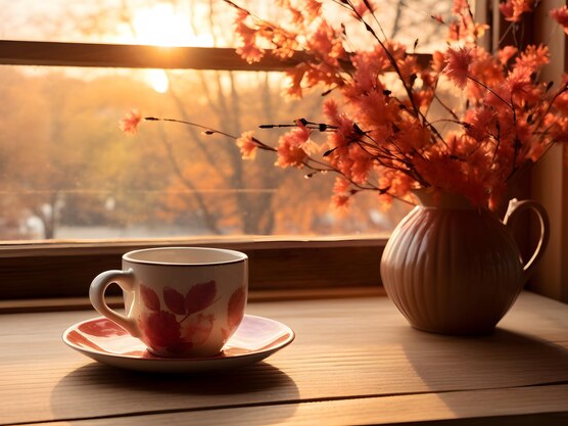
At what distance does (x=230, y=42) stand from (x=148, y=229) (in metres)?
0.30

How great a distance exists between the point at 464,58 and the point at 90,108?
577 millimetres

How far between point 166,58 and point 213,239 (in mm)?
269

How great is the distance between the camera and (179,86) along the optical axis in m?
1.16

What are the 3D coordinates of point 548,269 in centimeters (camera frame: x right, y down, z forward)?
(39, 8, 117)

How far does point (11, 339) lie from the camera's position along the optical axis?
85 centimetres

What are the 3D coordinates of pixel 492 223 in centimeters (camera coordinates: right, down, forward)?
(24, 1, 89)

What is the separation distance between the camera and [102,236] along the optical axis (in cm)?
114

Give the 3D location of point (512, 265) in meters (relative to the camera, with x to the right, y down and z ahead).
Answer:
(0.25, 0.06, 0.88)

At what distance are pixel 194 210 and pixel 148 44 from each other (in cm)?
25

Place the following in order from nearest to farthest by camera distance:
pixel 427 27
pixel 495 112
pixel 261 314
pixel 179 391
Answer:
1. pixel 179 391
2. pixel 495 112
3. pixel 261 314
4. pixel 427 27

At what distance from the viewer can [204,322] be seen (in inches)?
28.0

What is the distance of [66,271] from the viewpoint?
1.07 m

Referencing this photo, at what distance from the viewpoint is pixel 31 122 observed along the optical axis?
3.62ft

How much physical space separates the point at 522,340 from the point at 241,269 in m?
0.35

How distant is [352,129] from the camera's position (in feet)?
2.67

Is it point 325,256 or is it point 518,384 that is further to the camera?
point 325,256

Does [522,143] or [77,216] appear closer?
[522,143]

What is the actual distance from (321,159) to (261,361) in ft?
1.58

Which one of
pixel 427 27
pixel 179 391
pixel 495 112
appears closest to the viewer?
pixel 179 391

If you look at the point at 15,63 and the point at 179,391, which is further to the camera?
the point at 15,63

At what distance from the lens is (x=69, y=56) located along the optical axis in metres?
1.09

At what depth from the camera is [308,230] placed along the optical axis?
1.22 meters
